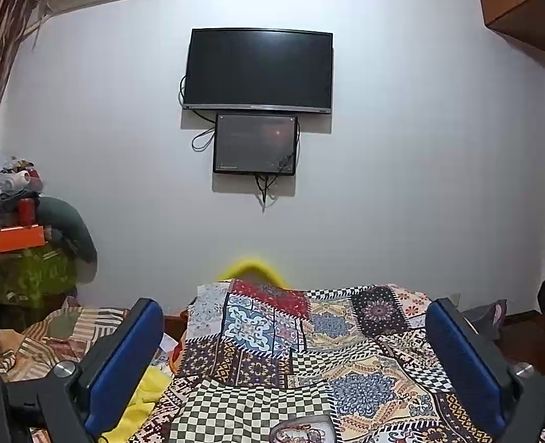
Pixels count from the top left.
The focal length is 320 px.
point (324, 134) depth (feet) = 5.1
farther of point (428, 195) and point (272, 348) = point (428, 195)
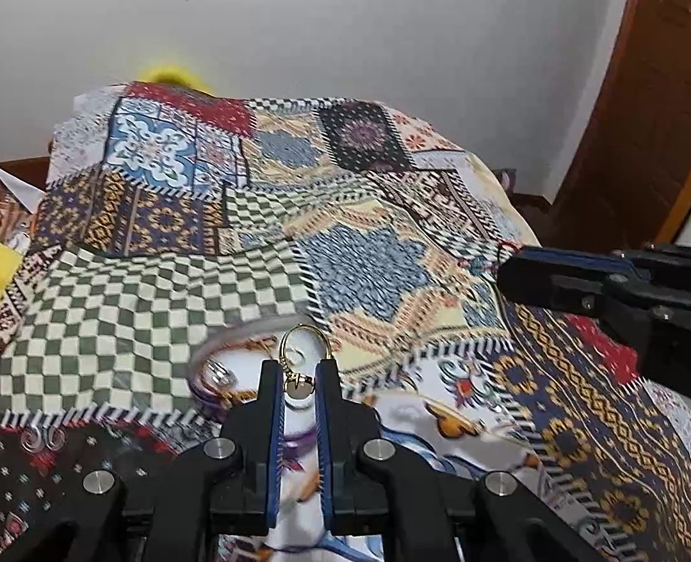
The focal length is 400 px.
point (14, 404) depth (feet) = 0.7
farther of point (170, 147) and point (572, 475) = point (170, 147)
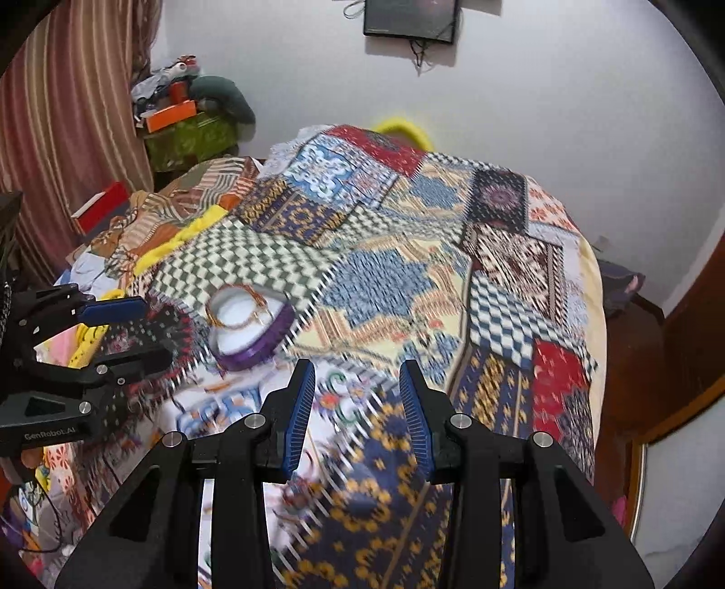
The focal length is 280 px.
point (389, 354) depth (feet) = 0.8
farther of point (536, 200) and point (210, 174) = point (210, 174)
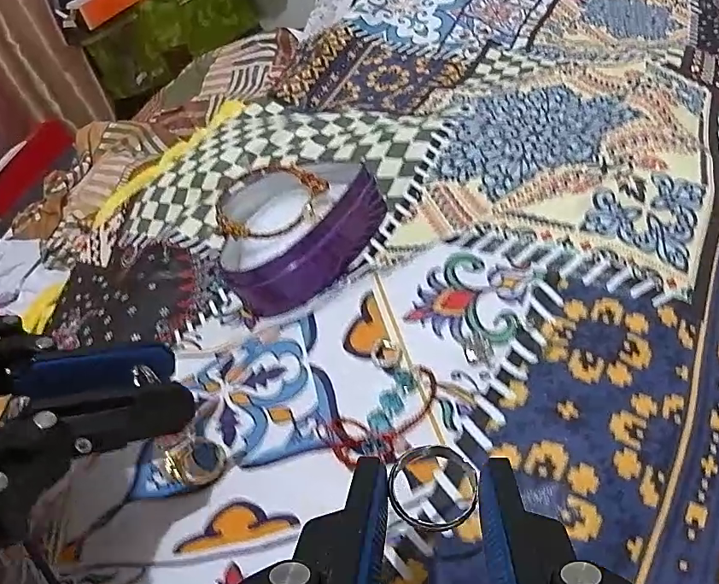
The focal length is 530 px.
point (656, 416) depth (feet) = 0.5
farther of point (111, 33) and point (168, 186) = point (111, 33)
